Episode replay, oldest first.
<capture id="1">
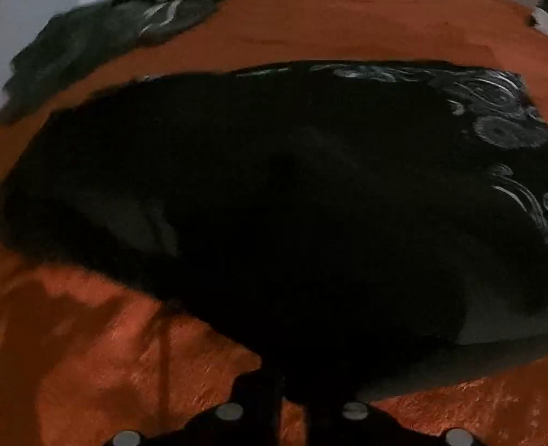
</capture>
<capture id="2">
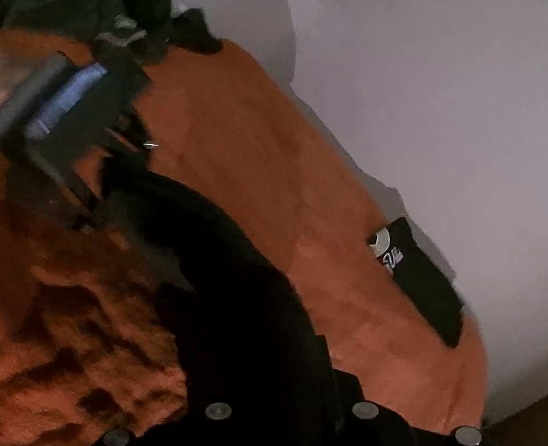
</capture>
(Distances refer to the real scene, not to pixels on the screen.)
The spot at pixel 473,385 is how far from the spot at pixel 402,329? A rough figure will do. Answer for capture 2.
approx 26 cm

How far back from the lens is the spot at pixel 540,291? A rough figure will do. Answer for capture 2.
It's roughly 94 cm from the lens.

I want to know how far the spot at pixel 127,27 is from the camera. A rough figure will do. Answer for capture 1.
58 cm or so.

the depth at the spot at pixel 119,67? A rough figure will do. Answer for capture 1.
It's 53 cm away.

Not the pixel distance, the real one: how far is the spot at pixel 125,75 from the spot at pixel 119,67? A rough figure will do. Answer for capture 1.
6 cm or so.

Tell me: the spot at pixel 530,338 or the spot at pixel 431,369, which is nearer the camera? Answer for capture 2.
It looks like the spot at pixel 431,369 is nearer.

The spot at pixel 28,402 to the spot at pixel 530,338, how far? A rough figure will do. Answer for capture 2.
It comes to 145 cm.

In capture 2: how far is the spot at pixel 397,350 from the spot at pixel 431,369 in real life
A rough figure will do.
Roughly 10 cm in a straight line.

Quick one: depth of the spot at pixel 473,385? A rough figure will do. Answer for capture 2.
Approximately 53 cm.

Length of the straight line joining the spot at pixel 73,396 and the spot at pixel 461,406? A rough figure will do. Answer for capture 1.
About 23 cm.

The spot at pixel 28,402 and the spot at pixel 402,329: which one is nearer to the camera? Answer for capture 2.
The spot at pixel 28,402 is closer.

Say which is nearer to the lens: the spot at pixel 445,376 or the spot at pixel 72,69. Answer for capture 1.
That's the spot at pixel 445,376.

